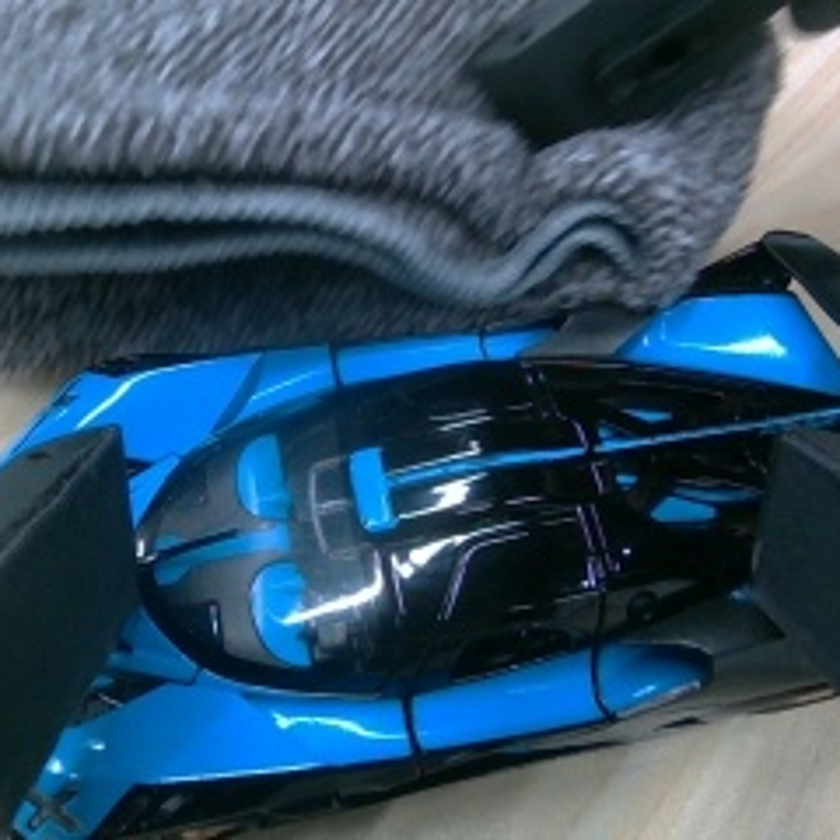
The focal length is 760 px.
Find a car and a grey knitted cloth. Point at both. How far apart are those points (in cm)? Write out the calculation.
Car: at (446, 512), depth ≈ 9.4 cm
Grey knitted cloth: at (183, 176), depth ≈ 9.9 cm
Gap across the image ≈ 5.5 cm
Depth gap = 9.9 - 9.4 = 0.5 cm
Total distance = √(gap across the image² + depth gap²) = √(5.5² + 0.5²) = 5.5 cm
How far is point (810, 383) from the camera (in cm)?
11.5
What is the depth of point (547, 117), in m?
0.117
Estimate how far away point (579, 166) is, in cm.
11.1
